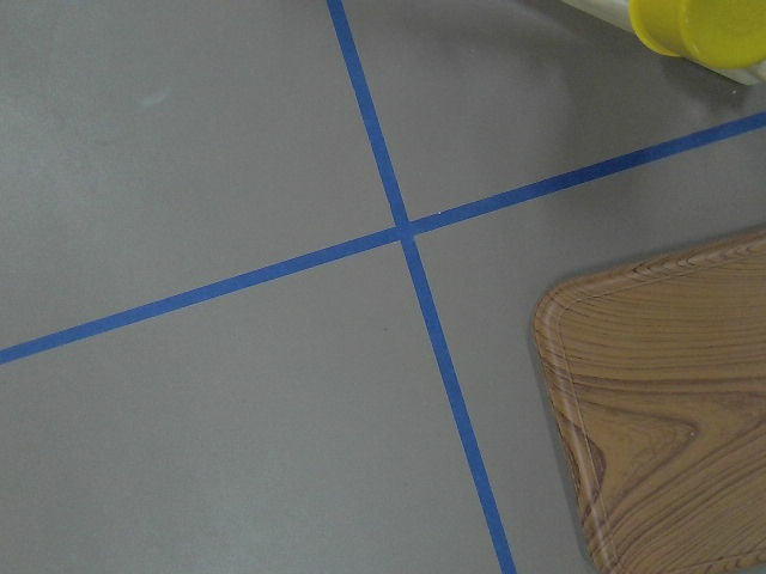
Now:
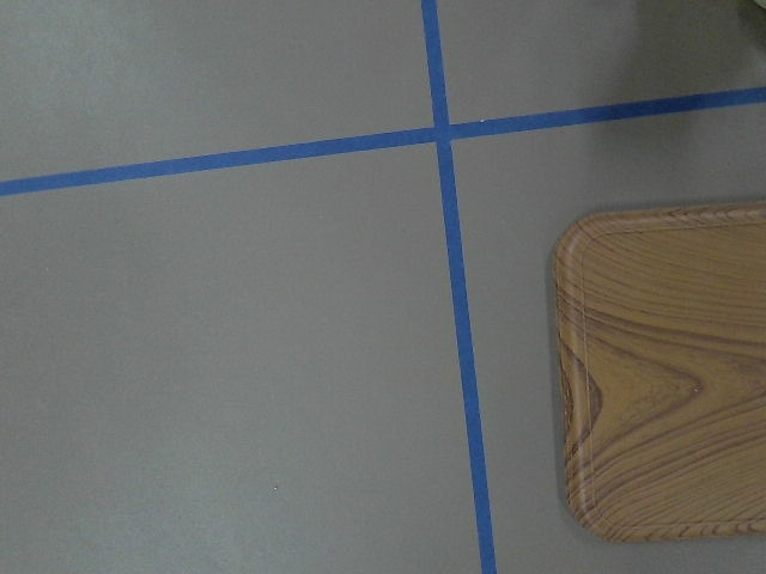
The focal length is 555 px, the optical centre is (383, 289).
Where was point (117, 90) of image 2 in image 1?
[89, 246]
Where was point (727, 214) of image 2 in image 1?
[688, 261]
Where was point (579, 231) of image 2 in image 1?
[551, 302]
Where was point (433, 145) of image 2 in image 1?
[398, 243]
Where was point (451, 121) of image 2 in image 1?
[411, 218]
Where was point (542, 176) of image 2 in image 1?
[507, 254]
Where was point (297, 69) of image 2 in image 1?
[256, 196]
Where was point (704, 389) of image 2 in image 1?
[700, 431]
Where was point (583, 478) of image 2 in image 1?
[602, 537]
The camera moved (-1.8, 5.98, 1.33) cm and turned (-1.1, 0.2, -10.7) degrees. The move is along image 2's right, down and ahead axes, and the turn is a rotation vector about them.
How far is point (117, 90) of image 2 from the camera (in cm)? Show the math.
Same point in image 1: (89, 246)
Lens distortion: small
Corrected for the turn = (89, 246) rotated by (1.1, -0.2, 10.7) degrees = (100, 181)
Disparity in y = 181 - 90 = 91 px
Pixels from centre = 181 - 289 = -108 px
Depth = (focal length · move down - pixels from centre · move ahead) / disparity = (555 · 5.98 - (-108) · 1.33) / 91 = (3318.9 - (-143.64)) / 91 = 3462.54 / 91 = 38.0 cm
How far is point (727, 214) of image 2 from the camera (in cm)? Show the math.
Same point in image 1: (688, 261)
Lens distortion: small
Corrected for the turn = (688, 261) rotated by (1.1, -0.2, 10.7) degrees = (686, 307)
Disparity in y = 307 - 214 = 93 px
Pixels from centre = 307 - 289 = 18 px
Depth = (focal length · move down - pixels from centre · move ahead) / disparity = (555 · 5.98 - 18 · 1.33) / 93 = (3318.9 - 23.94) / 93 = 3294.96 / 93 = 35.4 cm
